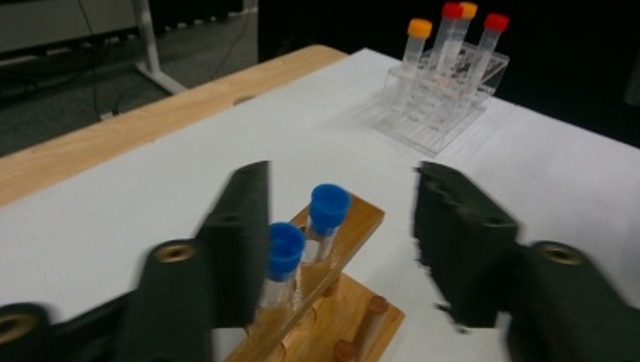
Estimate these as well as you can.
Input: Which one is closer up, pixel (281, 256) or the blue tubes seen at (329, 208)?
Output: Pixel (281, 256).
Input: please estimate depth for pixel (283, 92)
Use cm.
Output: About 47.4 centimetres.
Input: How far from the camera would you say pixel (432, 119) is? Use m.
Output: About 0.404 metres.
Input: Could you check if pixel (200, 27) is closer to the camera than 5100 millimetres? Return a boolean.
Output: True
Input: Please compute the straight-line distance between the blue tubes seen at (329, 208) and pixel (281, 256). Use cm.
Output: About 4.0 centimetres.
